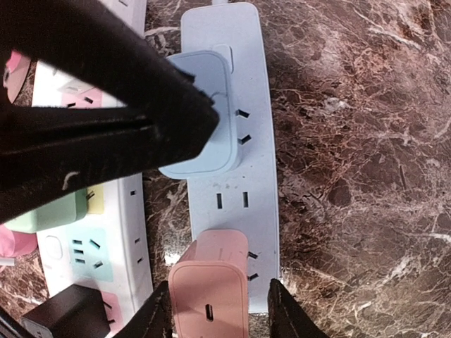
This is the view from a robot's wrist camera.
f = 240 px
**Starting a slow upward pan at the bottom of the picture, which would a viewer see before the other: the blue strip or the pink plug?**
the pink plug

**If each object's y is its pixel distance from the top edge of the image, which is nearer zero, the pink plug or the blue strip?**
the blue strip

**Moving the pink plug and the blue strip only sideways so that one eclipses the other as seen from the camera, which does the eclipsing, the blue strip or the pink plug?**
the pink plug

